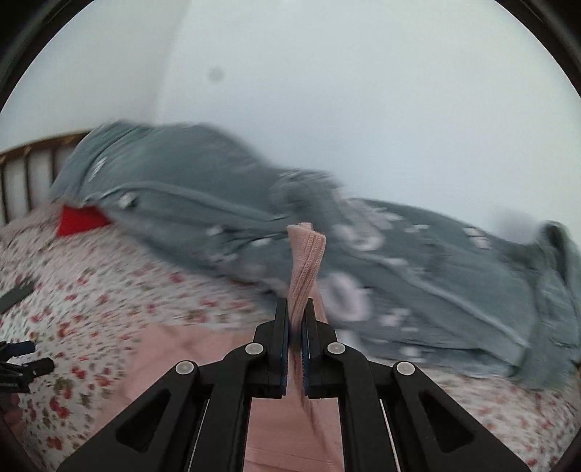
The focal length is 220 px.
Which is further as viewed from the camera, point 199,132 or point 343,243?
point 199,132

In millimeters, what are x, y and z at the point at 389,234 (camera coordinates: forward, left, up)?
(425, -189, 28)

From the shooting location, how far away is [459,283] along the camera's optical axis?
1.020ft

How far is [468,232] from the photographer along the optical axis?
0.462m

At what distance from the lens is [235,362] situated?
0.069 metres

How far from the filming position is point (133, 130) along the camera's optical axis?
53.5 centimetres

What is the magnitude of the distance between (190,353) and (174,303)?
0.405ft

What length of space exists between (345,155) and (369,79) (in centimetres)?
25.3

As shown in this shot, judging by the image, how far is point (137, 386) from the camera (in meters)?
0.195

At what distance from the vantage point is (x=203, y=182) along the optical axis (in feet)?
1.335

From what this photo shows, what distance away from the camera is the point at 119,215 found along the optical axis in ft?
1.433

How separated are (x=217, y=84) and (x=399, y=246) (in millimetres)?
821

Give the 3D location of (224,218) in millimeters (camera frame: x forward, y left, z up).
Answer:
(400, 130, 54)

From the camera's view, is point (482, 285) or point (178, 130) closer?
point (482, 285)

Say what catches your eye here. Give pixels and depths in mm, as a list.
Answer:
- grey blanket [418, 276]: 328 mm

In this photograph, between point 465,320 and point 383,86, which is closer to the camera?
point 465,320

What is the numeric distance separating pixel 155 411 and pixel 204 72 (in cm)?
101.6

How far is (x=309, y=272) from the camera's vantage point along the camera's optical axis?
105 mm
